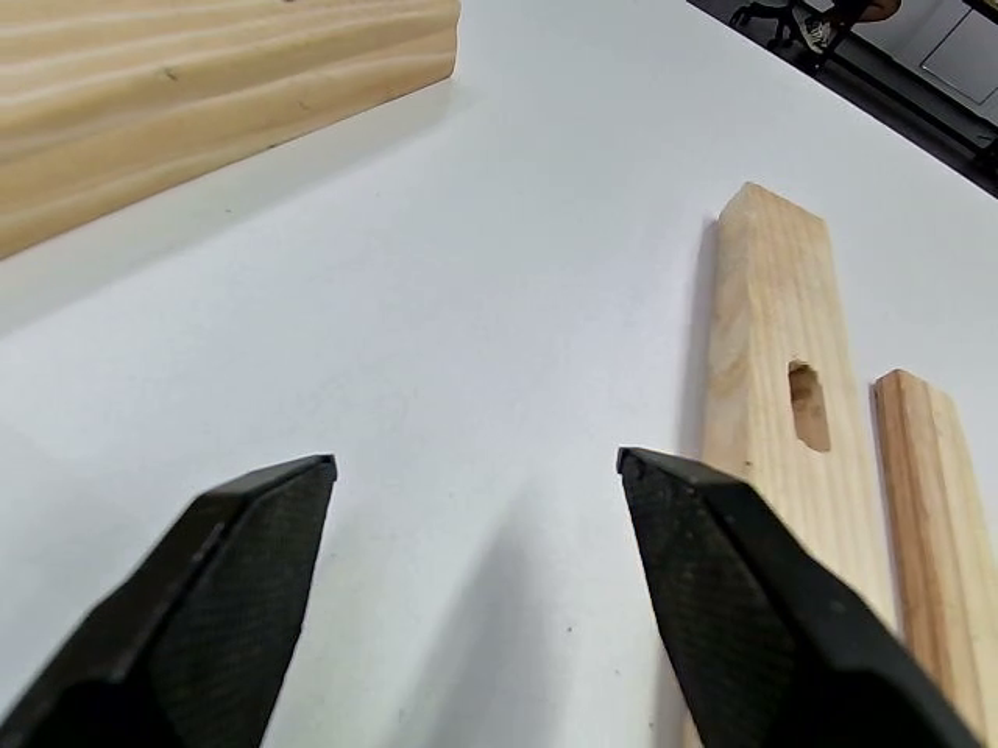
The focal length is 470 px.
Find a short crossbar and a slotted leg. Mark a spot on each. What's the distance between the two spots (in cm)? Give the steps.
Short crossbar: at (936, 516), depth ≈ 15.7 cm
Slotted leg: at (780, 405), depth ≈ 15.2 cm
Offset in the image plane ≈ 6.7 cm
Depth offset = 15.7 - 15.2 = 0.5 cm
Straight-line distance = sqrt(offset in the image plane^2 + depth offset^2) = sqrt(6.7^2 + 0.5^2) = 6.7 cm
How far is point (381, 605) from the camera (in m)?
0.11
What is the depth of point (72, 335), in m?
0.12
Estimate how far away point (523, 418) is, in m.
0.15
